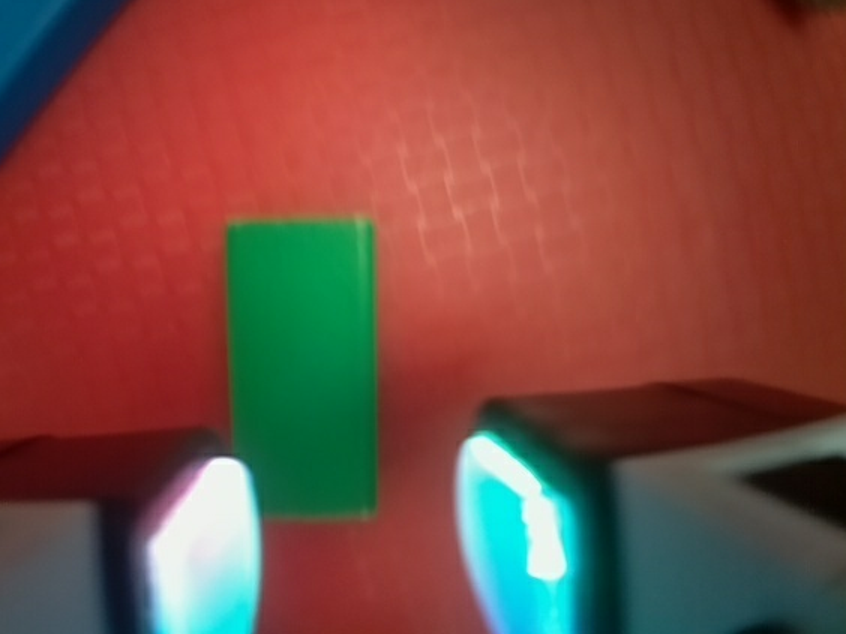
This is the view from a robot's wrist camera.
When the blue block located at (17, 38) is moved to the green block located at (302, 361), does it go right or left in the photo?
right
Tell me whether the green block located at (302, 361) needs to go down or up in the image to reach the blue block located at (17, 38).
up
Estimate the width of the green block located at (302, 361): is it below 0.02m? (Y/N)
N
